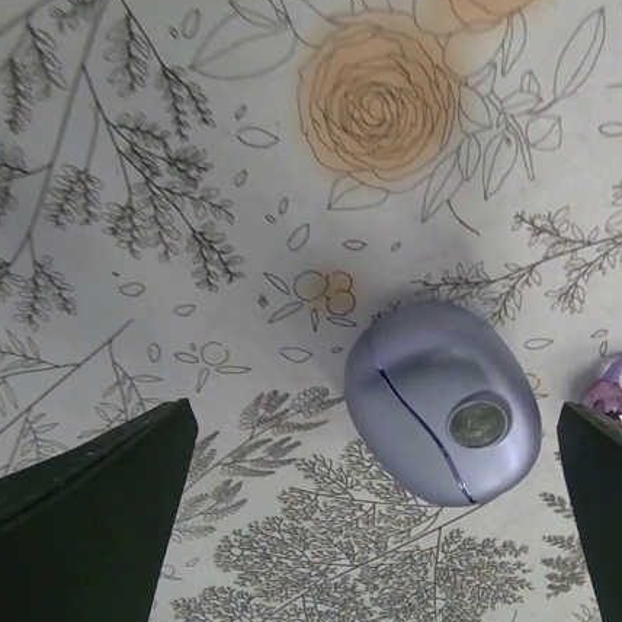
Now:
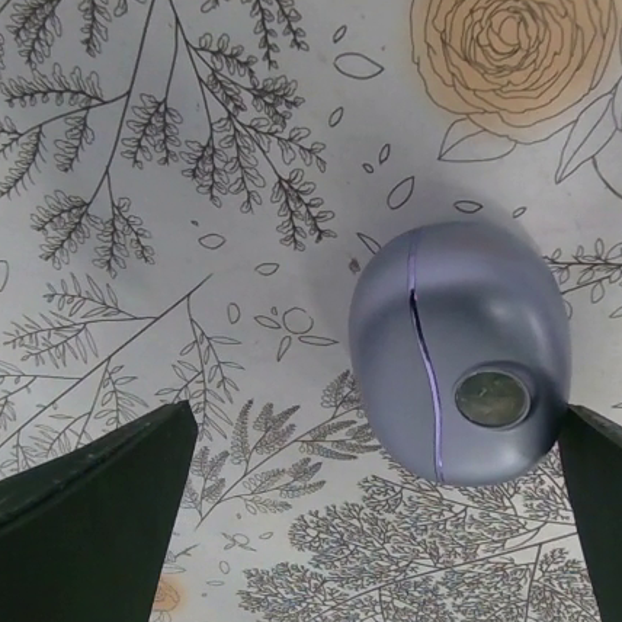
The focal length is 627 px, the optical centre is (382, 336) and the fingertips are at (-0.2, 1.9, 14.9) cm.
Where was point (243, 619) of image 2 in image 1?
out of view
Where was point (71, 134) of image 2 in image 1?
out of view
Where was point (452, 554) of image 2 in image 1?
[366, 550]
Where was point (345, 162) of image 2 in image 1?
[250, 214]
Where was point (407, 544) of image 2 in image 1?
[325, 547]
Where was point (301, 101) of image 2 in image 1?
[210, 166]
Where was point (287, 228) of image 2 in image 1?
[201, 273]
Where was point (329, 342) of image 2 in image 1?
[243, 369]
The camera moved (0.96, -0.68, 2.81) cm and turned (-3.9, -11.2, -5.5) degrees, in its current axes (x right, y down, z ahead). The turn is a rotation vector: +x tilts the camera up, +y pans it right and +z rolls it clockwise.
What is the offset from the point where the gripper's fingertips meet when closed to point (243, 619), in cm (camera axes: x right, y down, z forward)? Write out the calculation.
Same point in image 1: out of view, so can't triangulate
Depth ≈ 24.7 cm
Right of the camera = (x - centre x) · depth / focal length = (243 - 382) · 24.7 / 627 = -5.5 cm
Down from the camera = (y - centre y) · depth / focal length = (619 - 336) · 24.7 / 627 = 11.1 cm
Offset = (right, down, depth) - fingertips = (-5.5, 11.1, 24.7) - (-0.2, 1.9, 14.9) = (-5.3, 9.2, 9.8) cm
Between the fingers? no
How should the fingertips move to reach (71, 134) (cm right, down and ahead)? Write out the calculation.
Same point in image 1: out of view, so can't triangulate
Depth ≈ 14.8 cm
Right of the camera = (x - centre x) · depth / focal length = (71 - 382) · 14.8 / 627 = -7.3 cm
Down from the camera = (y - centre y) · depth / focal length = (134 - 336) · 14.8 / 627 = -4.8 cm
Offset = (right, down, depth) - fingertips = (-7.3, -4.8, 14.8) - (-0.2, 1.9, 14.9) = (-7.1, -6.7, -0.1) cm
Between the fingers? no
